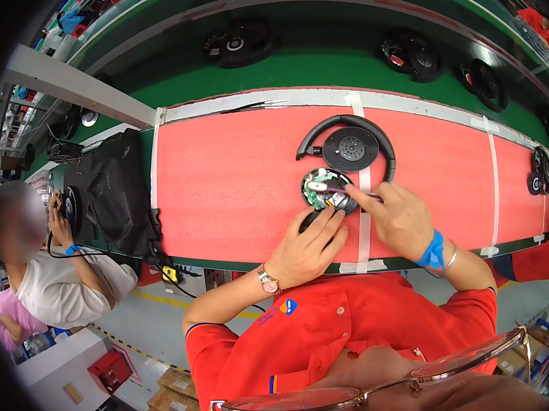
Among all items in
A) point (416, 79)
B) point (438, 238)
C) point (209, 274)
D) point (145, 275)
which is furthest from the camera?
point (145, 275)

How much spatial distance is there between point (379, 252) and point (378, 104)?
0.268 m

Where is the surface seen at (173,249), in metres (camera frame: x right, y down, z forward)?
(-0.204, 0.087, 0.383)

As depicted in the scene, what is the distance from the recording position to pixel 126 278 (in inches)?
25.19

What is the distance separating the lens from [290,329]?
0.784 feet

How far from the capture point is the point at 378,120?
12.32 inches

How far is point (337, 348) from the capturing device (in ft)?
0.590

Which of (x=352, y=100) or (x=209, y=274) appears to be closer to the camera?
(x=352, y=100)

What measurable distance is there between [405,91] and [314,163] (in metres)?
0.252

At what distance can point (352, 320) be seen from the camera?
0.223 m

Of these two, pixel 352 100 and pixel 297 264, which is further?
pixel 352 100

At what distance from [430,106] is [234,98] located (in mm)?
394

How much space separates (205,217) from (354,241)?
0.855ft

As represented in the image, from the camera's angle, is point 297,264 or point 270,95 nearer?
point 297,264

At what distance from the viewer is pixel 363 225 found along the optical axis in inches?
12.72

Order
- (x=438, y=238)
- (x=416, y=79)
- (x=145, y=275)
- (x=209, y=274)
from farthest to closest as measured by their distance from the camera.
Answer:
(x=145, y=275) > (x=209, y=274) > (x=416, y=79) > (x=438, y=238)

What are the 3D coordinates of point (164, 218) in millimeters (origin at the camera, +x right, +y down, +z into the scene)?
(-223, 24, 384)

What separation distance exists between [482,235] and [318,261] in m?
0.386

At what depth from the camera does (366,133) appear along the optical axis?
0.295 metres

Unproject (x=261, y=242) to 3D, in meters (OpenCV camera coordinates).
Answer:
(-0.022, 0.062, 0.352)

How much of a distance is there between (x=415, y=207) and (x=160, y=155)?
459 millimetres

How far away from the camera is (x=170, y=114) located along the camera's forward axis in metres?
0.390

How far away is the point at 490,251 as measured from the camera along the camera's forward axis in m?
0.275
